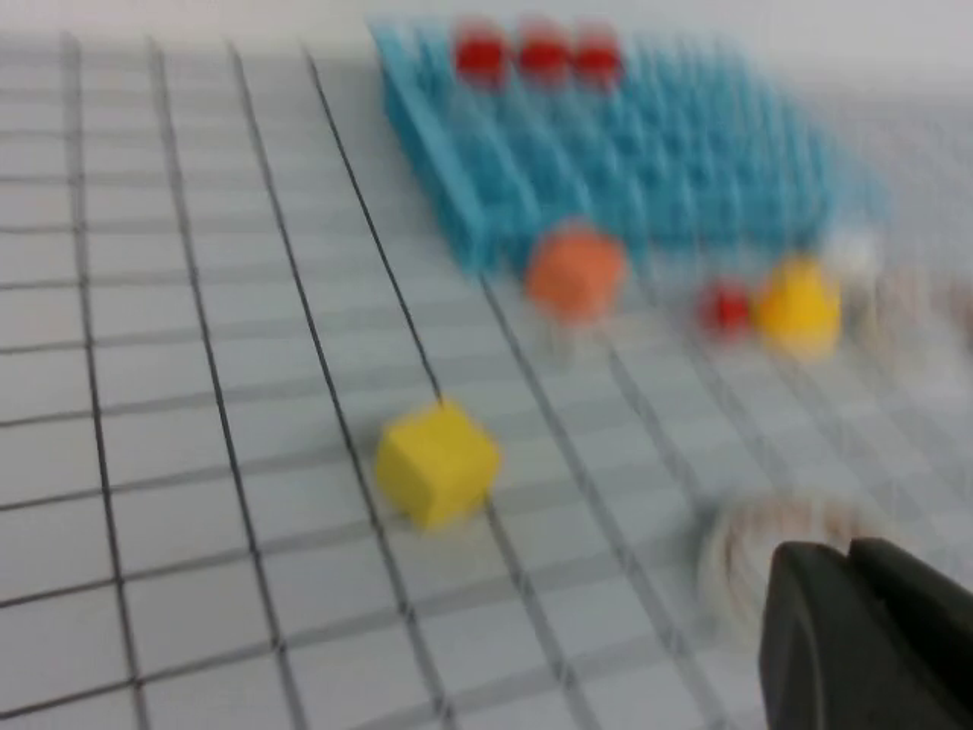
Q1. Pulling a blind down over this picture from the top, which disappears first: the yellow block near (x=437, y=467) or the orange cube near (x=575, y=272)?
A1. the orange cube

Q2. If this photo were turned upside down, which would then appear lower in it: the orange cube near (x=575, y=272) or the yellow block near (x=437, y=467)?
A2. the orange cube

